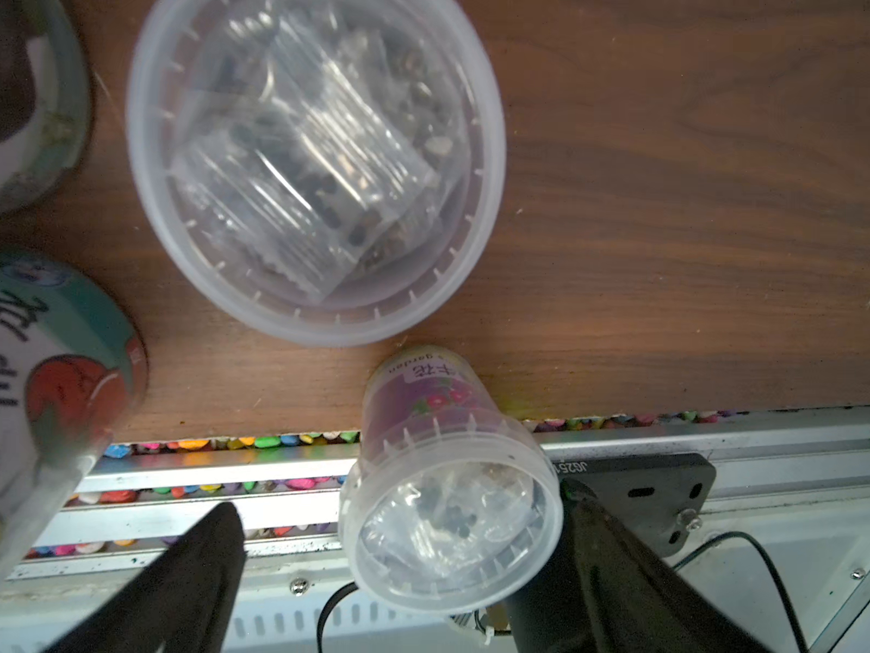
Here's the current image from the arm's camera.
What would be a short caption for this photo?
Plastic tubs of small bagged parts

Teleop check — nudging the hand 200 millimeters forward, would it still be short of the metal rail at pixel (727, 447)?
No.

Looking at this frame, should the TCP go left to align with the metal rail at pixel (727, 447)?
No.

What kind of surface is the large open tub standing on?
Brown wood-grain tabletop

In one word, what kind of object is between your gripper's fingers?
Cup

